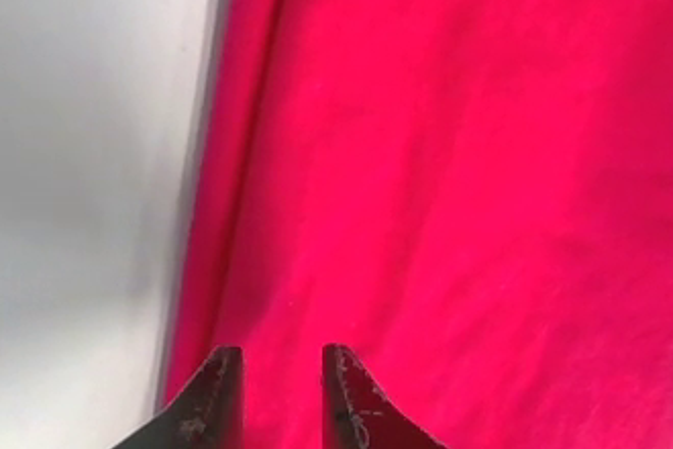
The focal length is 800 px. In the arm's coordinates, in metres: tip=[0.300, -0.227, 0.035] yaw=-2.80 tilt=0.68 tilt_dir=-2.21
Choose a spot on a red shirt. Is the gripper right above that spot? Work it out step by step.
Red shirt: pixel (506, 178)
Going straight down, the gripper lands at: (238, 321)
Gap right in the picture ≈ 0.077 m
Gap up in the picture ≈ 0.010 m
Picture right, in the arm's axes = (cos(yaw), sin(yaw)) = (cos(-2.80), sin(-2.80)) = (-0.942, -0.335)
Picture up, in the arm's axes = (-sin(yaw), cos(yaw)) = (0.335, -0.942)
Move = gap right · picture right + gap up · picture up = 0.077 · (-0.942, -0.335) + 0.010 · (0.335, -0.942) = (-0.069, -0.035) m
Goal = tip + move = (0.300, -0.227) + (-0.069, -0.035) = (0.231, -0.262) m
Distance to move = √((-0.069)² + (-0.035)²) = 0.077 m
Lined up (within 0.02 m)? 0.077 ≥ 0.02, so no
